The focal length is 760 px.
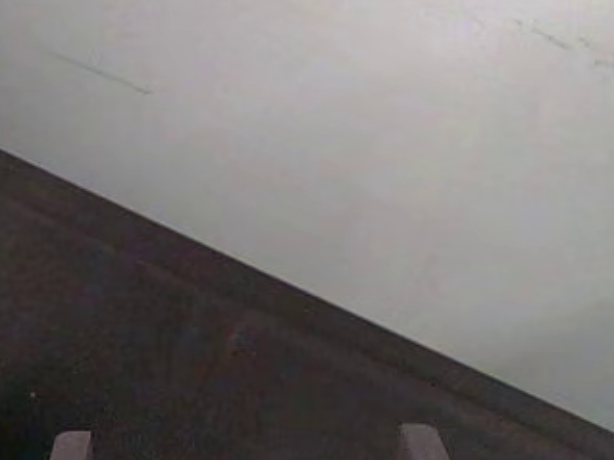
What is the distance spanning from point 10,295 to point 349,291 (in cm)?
48.1

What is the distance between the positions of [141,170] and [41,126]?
11.8 cm

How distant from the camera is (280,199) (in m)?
0.750

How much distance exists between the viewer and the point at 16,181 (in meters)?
0.407

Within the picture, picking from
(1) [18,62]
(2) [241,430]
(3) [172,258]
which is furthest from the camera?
(1) [18,62]

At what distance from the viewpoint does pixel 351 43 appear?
0.673 m

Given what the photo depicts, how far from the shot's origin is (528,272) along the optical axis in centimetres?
73.8

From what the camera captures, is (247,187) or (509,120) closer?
(509,120)

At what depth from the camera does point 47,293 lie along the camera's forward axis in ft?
1.129

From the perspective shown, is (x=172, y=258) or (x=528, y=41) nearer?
(x=172, y=258)

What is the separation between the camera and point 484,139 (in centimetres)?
69.2

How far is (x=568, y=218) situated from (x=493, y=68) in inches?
5.99

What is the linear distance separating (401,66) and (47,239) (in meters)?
0.396

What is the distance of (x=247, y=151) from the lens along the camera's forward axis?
2.408 feet

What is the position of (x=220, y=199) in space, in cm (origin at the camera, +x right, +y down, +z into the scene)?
(-8.8, -3.2, 76.1)

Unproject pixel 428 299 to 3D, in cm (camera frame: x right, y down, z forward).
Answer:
(11.5, 6.6, 76.9)

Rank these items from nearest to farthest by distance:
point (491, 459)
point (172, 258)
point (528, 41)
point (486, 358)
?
point (491, 459), point (172, 258), point (528, 41), point (486, 358)

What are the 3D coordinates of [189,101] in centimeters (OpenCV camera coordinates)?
(-11.4, -12.5, 72.1)

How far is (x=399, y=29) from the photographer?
662mm

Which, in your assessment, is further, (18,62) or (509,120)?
(18,62)

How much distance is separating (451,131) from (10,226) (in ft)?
1.416

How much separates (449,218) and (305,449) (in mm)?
430

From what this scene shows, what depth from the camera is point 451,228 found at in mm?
732
